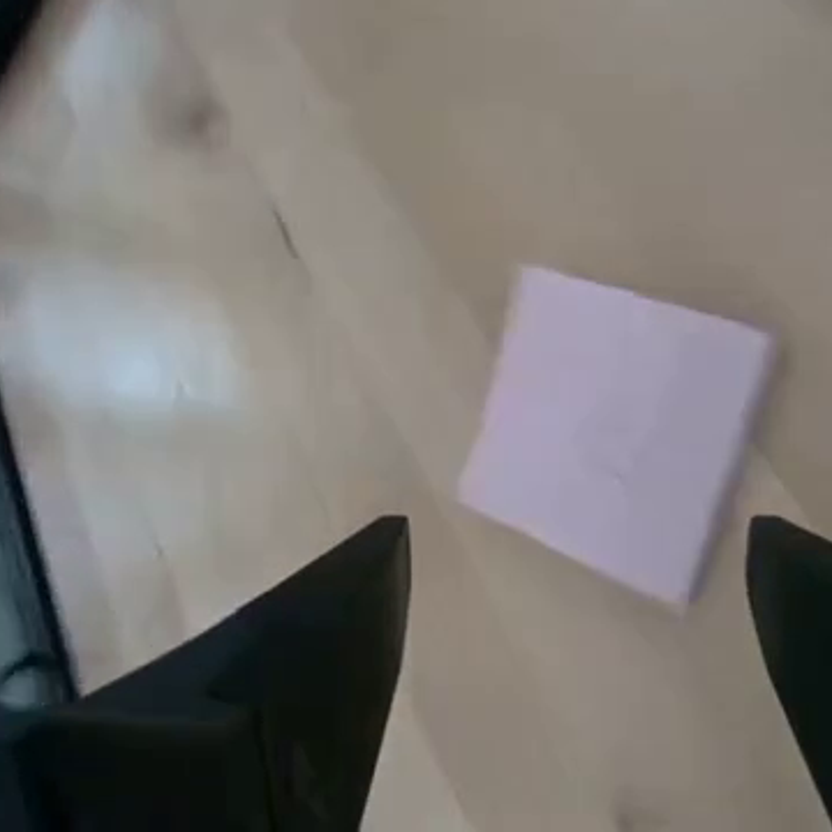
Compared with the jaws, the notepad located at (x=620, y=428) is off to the right.
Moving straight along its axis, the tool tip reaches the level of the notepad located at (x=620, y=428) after 0.094 metres.
